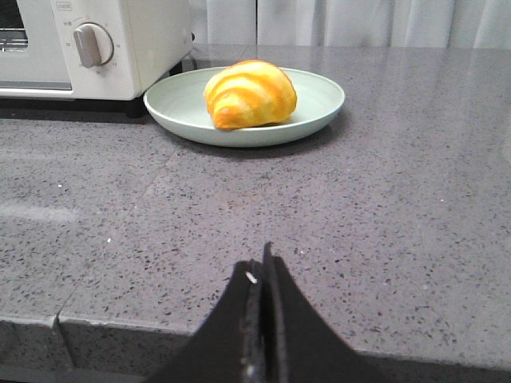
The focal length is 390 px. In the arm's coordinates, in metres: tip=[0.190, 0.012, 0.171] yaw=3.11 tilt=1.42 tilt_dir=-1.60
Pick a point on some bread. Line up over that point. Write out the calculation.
Bread: at (249, 95)
Going straight down, the gripper lands: below the image
Error right in the image: about -0.007 m
Error up in the image: about 0.219 m
Image right, in the arm's axes = (cos(yaw), sin(yaw)) = (cos(3.11), sin(3.11)) = (-1.000, 0.032)
Image up, in the arm's axes = (-sin(yaw), cos(yaw)) = (-0.032, -1.000)
Move = error right * image right + error up * image up = -0.007 * (-1.000, 0.032) + 0.219 * (-0.032, -1.000) = (0.000, -0.219) m
New position = tip + move = (0.190, 0.012) + (0.000, -0.219) = (0.190, -0.207) m
Distance to move = sqrt(0.000^2 + (-0.219)^2) = 0.219 m
Already lined up (within 0.02 m)? 0.219 >= 0.02, so no
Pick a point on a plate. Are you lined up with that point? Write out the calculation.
Plate: at (319, 99)
Going straight down, the gripper lands: below the image
Error right in the image: about 0.064 m
Error up in the image: about 0.319 m
Image right, in the arm's axes = (cos(yaw), sin(yaw)) = (cos(3.11), sin(3.11)) = (-1.000, 0.032)
Image up, in the arm's axes = (-sin(yaw), cos(yaw)) = (-0.032, -1.000)
Move = error right * image right + error up * image up = 0.064 * (-1.000, 0.032) + 0.319 * (-0.032, -1.000) = (-0.074, -0.317) m
New position = tip + move = (0.190, 0.012) + (-0.074, -0.317) = (0.116, -0.305) m
Distance to move = sqrt((-0.074)^2 + (-0.317)^2) = 0.326 m
Lined up (within 0.02 m)? 0.326 >= 0.02, so no
